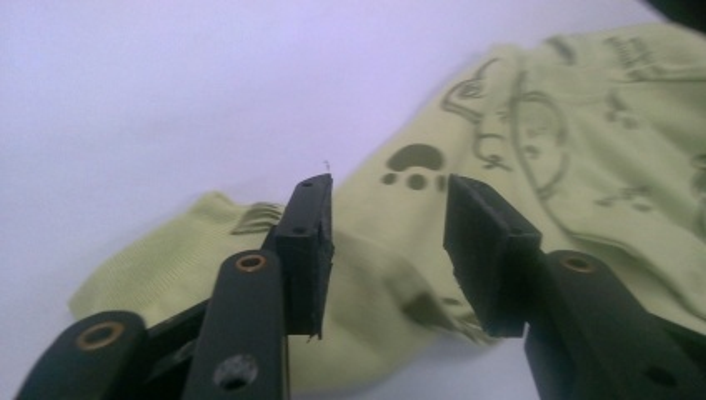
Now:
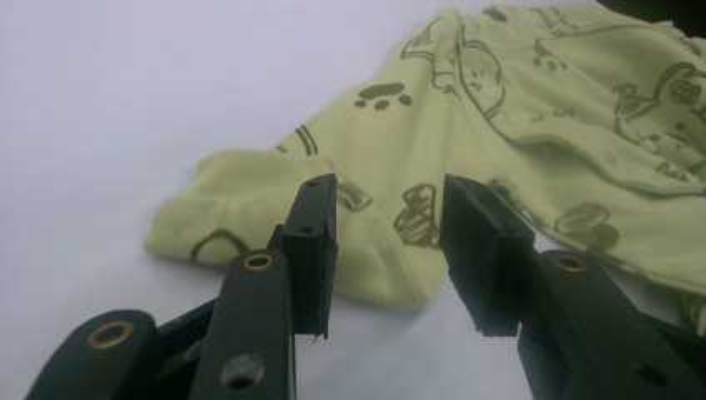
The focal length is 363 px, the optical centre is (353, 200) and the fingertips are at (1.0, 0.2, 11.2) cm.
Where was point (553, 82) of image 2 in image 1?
[627, 144]
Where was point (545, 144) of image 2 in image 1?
[609, 241]
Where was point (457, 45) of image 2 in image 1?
[512, 98]
